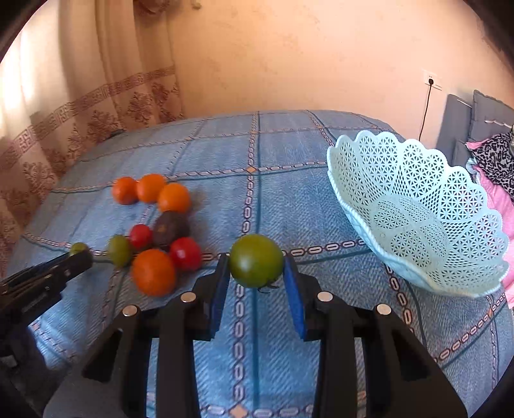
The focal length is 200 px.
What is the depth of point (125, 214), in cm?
21.3
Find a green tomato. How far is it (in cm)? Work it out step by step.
Pixel: (256, 261)
Opposite edges: (229, 261), (283, 261)
Size in pixels = 283 - 229 = 54 px
True size ≈ 3.1 cm
Distance = focal length × true size / size in pixels = 200 × 3.1 / 54 = 11.5 cm
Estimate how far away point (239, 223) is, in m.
0.190
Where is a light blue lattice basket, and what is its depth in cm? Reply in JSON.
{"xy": [418, 211], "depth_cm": 16.4}
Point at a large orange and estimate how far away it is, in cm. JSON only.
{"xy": [173, 198], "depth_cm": 18.8}
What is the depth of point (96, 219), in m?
0.205
